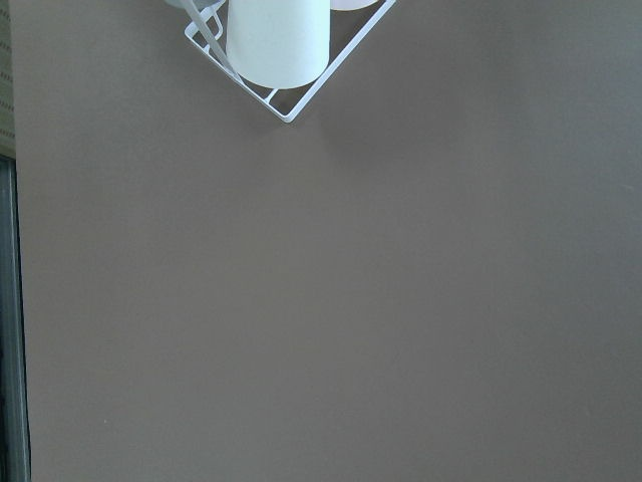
> Give the depth of pixel <445, 52> relative to the camera.
0.415 m
> Estimate the distance that separates pixel <594, 285> and pixel <292, 117>.
0.295 m
> Checking: how far is pixel <187, 402> from pixel <470, 436>?
0.245 m
> camera to pixel <292, 117> distance pls
0.423 m
